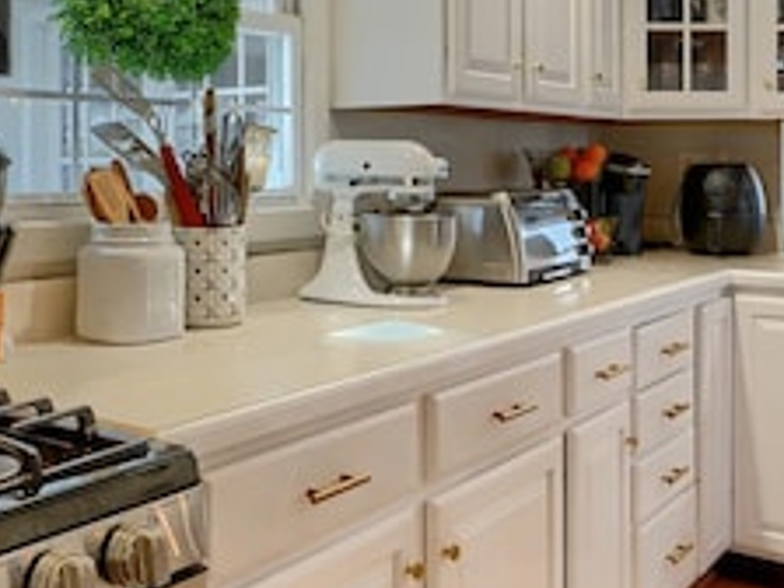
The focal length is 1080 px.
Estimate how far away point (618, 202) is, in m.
3.352
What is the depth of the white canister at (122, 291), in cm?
173.4
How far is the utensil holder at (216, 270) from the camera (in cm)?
191.3
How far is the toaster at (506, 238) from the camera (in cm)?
254.2
